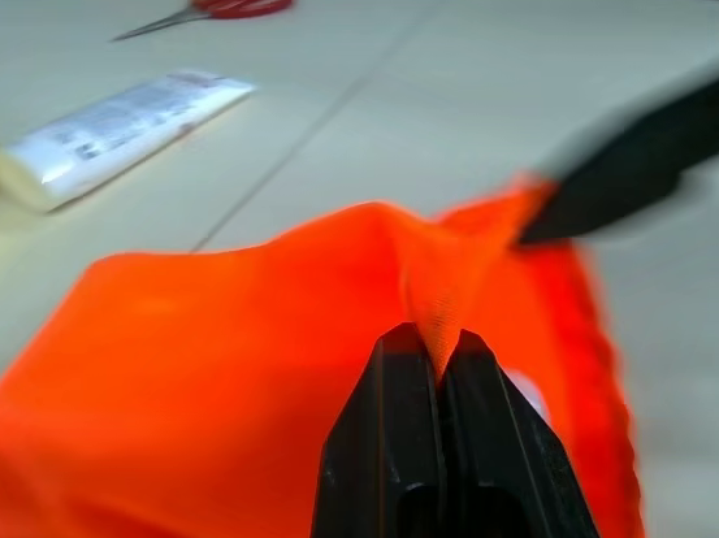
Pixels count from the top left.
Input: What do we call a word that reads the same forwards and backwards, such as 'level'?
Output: A word that reads the same in both directions is called a palindrome.
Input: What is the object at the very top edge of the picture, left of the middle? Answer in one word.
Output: Scissors
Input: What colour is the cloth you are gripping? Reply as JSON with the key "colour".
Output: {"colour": "orange"}
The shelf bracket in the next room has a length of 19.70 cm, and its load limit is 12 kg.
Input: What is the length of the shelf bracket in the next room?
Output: The shelf bracket is 19.70 cm long.
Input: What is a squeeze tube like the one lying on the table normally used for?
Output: It is normally used to hold and dispense a cream, gel or paste.
